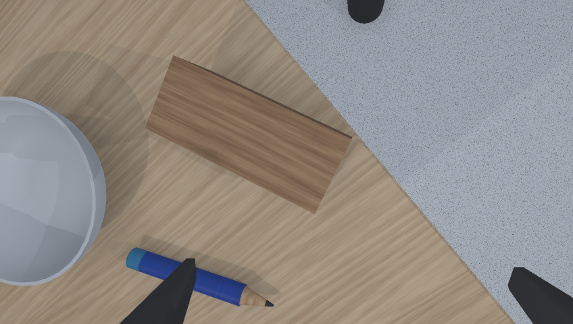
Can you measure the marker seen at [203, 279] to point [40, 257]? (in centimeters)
I get 15.8 cm.
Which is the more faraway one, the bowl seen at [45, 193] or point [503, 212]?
That would be point [503, 212].
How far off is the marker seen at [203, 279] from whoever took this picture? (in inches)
That's 11.9 in.
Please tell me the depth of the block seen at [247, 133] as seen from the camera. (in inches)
The block seen at [247, 133] sits about 9.2 in away.
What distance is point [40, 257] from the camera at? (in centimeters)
Maybe 32.6 cm.
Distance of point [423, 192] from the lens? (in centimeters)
That's 93.0 cm.
